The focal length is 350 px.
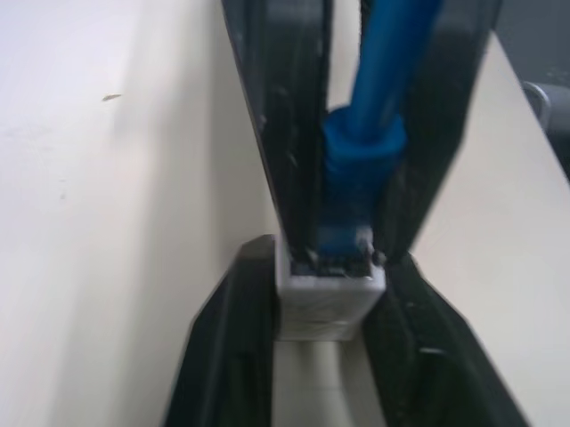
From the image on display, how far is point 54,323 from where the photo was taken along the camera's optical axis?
0.086 meters

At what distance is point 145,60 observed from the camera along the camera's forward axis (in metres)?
0.135

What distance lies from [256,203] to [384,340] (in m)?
0.056

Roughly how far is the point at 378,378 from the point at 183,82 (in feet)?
0.387

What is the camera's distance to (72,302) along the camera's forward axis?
89mm

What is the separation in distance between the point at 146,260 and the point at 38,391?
37 mm

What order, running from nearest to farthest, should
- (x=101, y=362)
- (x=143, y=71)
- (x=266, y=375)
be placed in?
1. (x=266, y=375)
2. (x=101, y=362)
3. (x=143, y=71)

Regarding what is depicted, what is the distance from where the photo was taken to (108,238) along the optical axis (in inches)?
3.87

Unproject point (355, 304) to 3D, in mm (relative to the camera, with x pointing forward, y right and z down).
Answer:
(70, 14, 18)

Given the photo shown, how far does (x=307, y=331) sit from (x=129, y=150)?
0.081 meters

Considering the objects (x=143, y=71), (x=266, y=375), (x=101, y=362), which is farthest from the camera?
(x=143, y=71)

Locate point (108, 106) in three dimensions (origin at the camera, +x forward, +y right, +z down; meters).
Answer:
(0.123, -0.062, -0.038)

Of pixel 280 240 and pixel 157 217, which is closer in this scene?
pixel 280 240

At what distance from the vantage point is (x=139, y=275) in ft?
0.306

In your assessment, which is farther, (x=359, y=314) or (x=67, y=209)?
(x=67, y=209)

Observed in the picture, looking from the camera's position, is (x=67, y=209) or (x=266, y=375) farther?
(x=67, y=209)

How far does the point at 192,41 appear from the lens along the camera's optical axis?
14.3 centimetres

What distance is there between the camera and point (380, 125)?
5.0 cm

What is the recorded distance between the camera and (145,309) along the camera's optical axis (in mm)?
89

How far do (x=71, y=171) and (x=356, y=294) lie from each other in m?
0.095

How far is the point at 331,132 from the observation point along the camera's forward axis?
2.02 inches

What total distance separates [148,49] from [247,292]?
0.118m

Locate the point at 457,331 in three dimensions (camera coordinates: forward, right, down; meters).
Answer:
(0.061, 0.030, 0.021)
